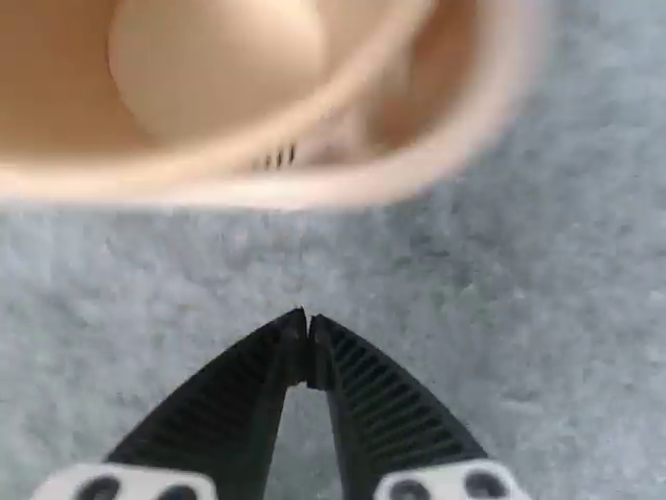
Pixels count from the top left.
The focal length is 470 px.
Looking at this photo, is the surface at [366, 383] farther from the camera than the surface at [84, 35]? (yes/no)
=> No.
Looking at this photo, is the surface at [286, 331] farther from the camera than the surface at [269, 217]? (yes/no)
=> No.
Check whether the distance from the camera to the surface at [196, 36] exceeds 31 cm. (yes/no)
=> No.
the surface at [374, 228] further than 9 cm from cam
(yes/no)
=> Yes.
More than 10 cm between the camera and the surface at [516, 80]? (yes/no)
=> Yes.
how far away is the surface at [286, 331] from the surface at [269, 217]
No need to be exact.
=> 8 cm.
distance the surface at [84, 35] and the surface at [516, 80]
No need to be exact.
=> 17 cm.
